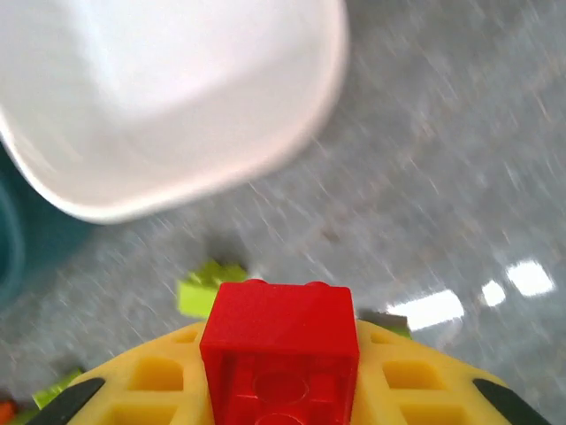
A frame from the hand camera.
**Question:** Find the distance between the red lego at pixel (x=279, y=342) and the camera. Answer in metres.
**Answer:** 0.064 metres

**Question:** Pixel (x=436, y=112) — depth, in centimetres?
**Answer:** 17.2 centimetres

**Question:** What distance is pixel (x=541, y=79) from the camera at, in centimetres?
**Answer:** 15.8 centimetres

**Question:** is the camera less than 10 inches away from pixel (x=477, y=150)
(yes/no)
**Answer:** Yes

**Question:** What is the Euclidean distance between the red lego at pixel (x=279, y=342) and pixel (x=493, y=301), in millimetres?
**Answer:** 166 millimetres

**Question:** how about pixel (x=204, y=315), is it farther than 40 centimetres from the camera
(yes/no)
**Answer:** No

